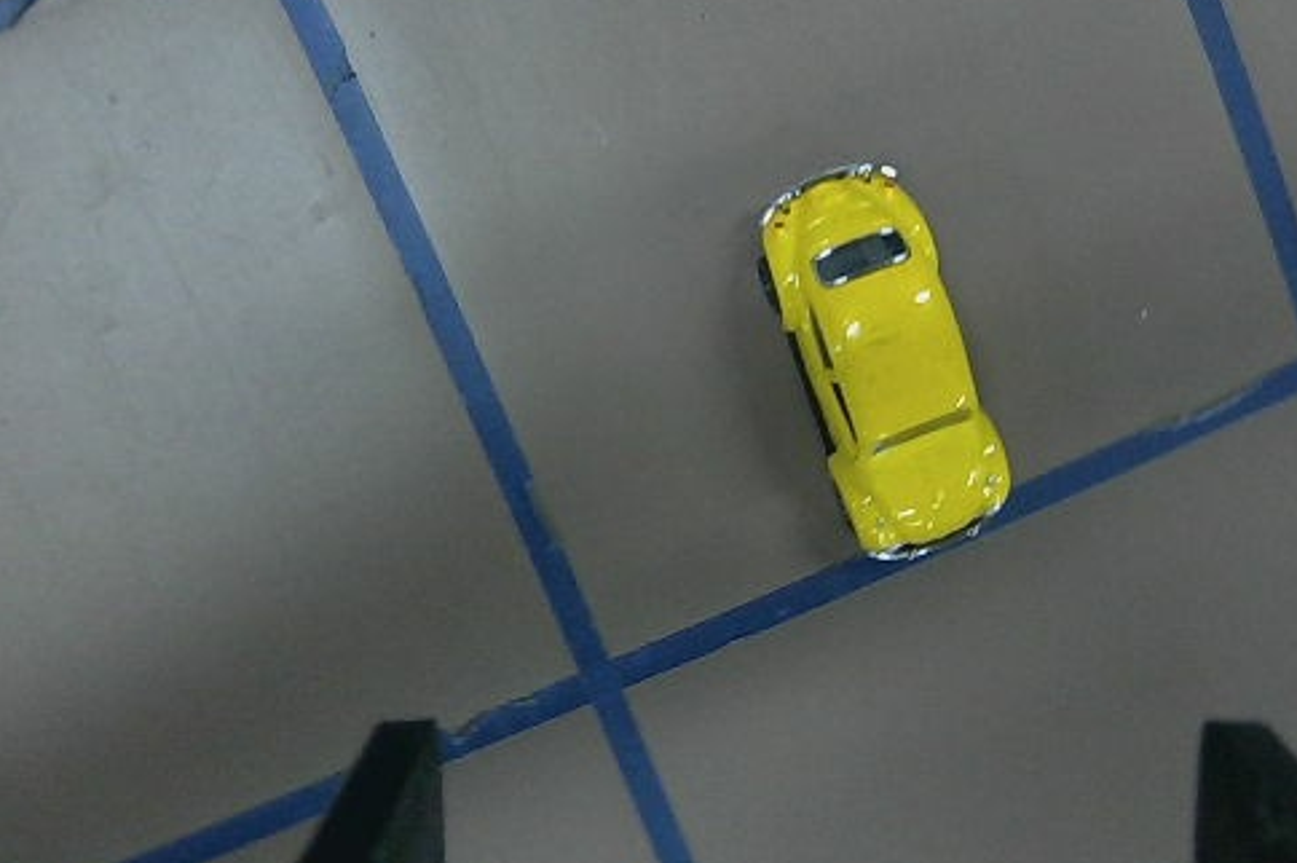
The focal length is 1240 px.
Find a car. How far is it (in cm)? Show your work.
Pixel: (850, 277)
Opposite edges: (817, 178), (949, 543)
Apparent size = sqrt((949 - 817)**2 + (543 - 178)**2) = 388 px
Physical size ~ 11.2 cm
Distance from the camera = focal length * physical size / apparent size = 1240 * 11.2 / 388 = 35.8 cm
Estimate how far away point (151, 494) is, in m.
0.354
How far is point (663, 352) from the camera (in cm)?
36.2
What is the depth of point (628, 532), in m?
0.366
